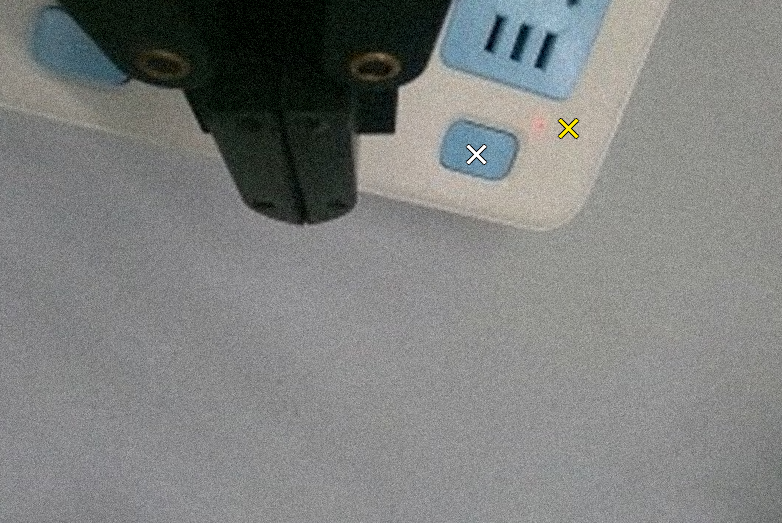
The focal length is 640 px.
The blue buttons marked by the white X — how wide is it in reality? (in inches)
0.5 in

